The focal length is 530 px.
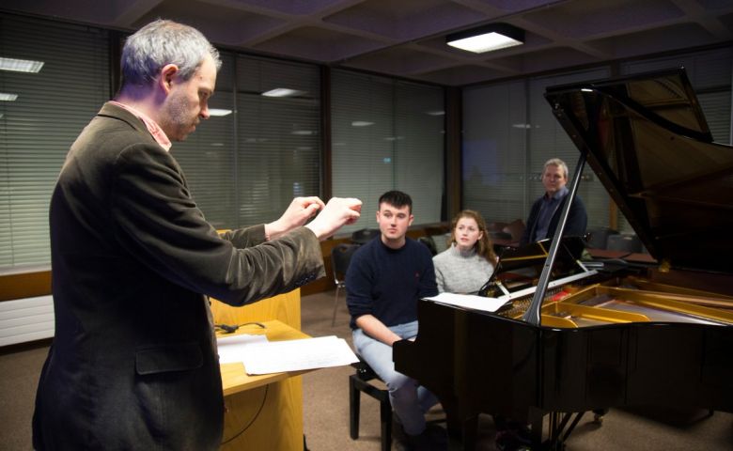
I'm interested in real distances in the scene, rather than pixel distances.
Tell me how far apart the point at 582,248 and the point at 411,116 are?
4445 millimetres

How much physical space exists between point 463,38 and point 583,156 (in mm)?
3060

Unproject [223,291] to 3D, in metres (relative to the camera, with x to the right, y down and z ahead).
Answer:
(-0.27, 0.13, 1.01)

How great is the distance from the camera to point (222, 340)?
1783mm

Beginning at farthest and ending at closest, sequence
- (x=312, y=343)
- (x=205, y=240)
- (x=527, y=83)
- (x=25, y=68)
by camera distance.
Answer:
(x=527, y=83)
(x=25, y=68)
(x=312, y=343)
(x=205, y=240)

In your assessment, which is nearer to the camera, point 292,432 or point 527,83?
point 292,432

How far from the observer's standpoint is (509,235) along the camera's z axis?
559 cm

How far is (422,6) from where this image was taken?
4.65m

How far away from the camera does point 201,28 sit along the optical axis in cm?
477

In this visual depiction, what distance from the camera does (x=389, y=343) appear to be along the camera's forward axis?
2475 mm

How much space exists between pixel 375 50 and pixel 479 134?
2.49 meters

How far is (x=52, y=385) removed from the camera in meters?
1.08

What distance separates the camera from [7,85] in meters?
4.06

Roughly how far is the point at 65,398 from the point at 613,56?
235 inches

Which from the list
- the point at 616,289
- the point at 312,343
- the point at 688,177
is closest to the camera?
the point at 312,343

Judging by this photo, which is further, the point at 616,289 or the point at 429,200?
the point at 429,200

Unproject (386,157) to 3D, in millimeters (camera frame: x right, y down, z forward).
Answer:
(255, -861, 6676)

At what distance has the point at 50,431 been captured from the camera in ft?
3.55

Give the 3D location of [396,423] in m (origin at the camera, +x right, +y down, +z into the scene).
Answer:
(0.16, 1.06, 2.84)

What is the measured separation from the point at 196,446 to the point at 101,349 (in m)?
0.30

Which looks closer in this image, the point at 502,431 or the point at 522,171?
the point at 502,431

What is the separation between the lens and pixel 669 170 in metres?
2.13

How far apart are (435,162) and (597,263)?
4472 millimetres
